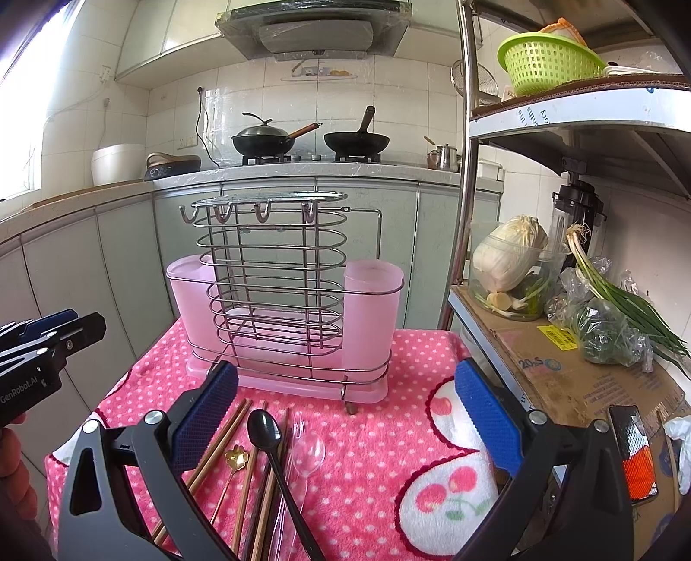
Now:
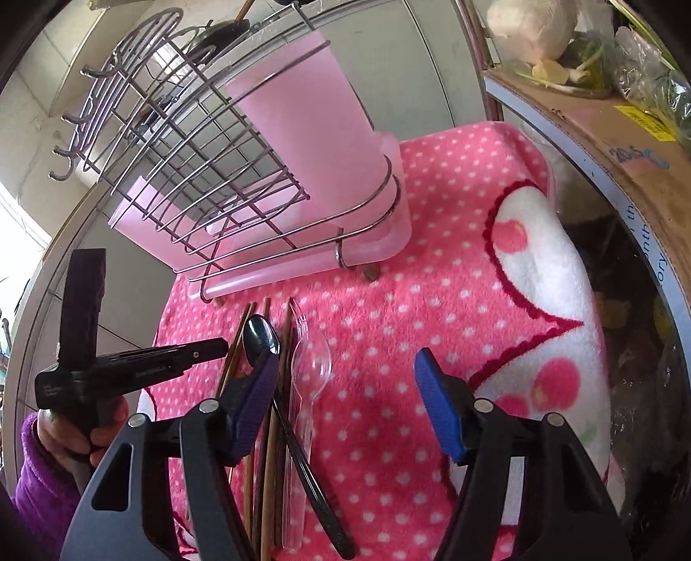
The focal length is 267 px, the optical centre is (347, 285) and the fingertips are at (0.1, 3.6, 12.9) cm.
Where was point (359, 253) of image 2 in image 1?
[354, 395]
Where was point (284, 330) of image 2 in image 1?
[282, 427]
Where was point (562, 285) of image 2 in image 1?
[469, 433]
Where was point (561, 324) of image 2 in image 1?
[466, 451]
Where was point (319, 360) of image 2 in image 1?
[311, 453]
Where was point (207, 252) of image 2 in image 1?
[239, 350]
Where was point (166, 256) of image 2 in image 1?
[195, 329]
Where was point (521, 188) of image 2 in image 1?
[454, 380]
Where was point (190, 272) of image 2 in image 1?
[204, 352]
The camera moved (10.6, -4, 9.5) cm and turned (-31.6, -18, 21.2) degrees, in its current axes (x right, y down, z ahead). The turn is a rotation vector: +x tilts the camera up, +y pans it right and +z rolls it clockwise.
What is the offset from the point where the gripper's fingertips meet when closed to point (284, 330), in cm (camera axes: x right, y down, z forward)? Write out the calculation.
Same point in image 1: (282, 427)
Lens distortion: large, but it has little effect on this depth
Corrected for the turn = (282, 427) rotated by (31.6, 18, -21.2) degrees = (393, 267)
Disparity in x = 393 - 284 = 109 px
Pixels from centre = 393 - 347 = 46 px
Depth = (focal length * move right - pixels from centre * move ahead) / disparity = (267 * 10.6 - 46 * 9.5) / 109 = (2830.2 - 437) / 109 = 2393.2 / 109 = 22.0 cm
Right of the camera ≈ -5.3 cm
Down from the camera ≈ 3.8 cm
From the fingertips = (right, down, depth) - fingertips = (-5.3, 3.8, 22.0) - (0.1, 3.6, 12.9) = (-5.4, 0.2, 9.1) cm
Is that point where the fingertips would close? no
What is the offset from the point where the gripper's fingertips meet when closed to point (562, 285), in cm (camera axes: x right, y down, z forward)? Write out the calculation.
Same point in image 1: (469, 433)
Lens distortion: too large to triangulate
Depth ≈ 12.7 cm
Right of the camera ≈ 13.5 cm
Down from the camera ≈ 0.0 cm
From the fingertips = (right, down, depth) - fingertips = (13.5, 0.0, 12.7) - (0.1, 3.6, 12.9) = (13.4, -3.6, -0.2) cm
Is that point where the fingertips would close? no
